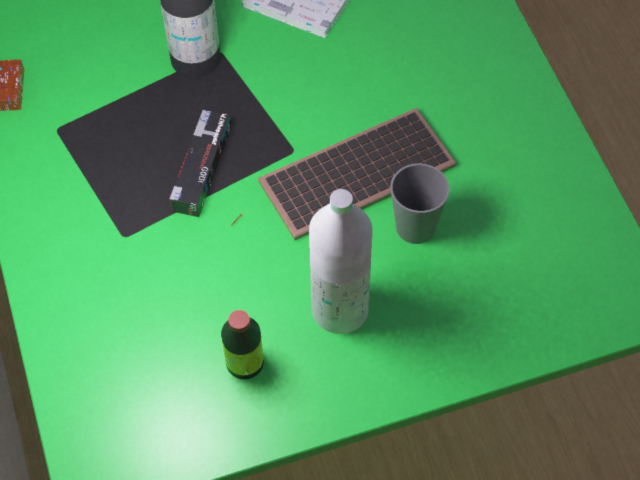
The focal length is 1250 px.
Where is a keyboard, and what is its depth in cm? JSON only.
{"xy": [353, 169], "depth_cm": 204.2}
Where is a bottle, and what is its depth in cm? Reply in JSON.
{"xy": [242, 345], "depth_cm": 177.9}
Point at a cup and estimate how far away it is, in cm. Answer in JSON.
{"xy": [418, 196], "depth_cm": 198.5}
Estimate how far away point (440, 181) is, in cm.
192.9
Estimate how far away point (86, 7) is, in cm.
225.1
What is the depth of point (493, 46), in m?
2.20
